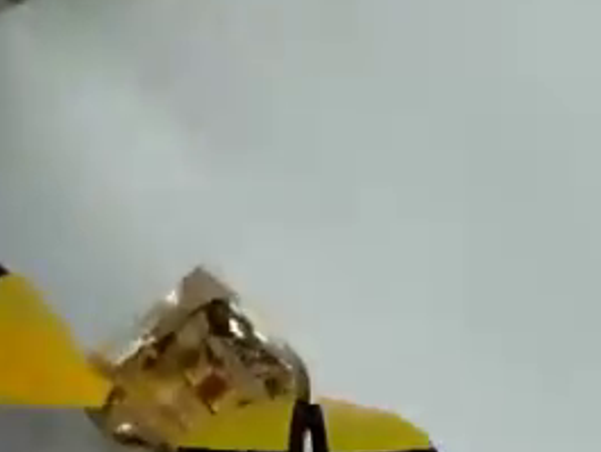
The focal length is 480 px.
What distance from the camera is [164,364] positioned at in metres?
0.138

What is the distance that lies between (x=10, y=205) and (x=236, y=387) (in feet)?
0.564

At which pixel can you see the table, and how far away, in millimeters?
[545,164], 238 millimeters

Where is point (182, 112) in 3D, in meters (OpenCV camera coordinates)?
(-0.068, -0.064, 0.265)

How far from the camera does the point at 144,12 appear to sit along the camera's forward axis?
1.112 ft

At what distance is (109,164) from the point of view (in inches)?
9.50

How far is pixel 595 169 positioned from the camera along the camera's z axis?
236 mm

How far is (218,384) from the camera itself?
13.8 centimetres

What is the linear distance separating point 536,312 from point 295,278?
10.5 cm

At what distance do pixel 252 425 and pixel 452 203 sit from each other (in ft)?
0.529

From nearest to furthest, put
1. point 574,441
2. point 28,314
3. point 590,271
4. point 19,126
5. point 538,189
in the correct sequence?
point 28,314, point 574,441, point 590,271, point 538,189, point 19,126

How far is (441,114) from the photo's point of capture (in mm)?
262

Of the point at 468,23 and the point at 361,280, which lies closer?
the point at 361,280

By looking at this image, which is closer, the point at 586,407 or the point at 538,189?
the point at 586,407

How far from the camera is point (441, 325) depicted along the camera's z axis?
187 millimetres

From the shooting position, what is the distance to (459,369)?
0.175 meters

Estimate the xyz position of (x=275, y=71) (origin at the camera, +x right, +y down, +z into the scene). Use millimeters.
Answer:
(-16, -95, 286)

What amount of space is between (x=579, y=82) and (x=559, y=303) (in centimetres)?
18.3
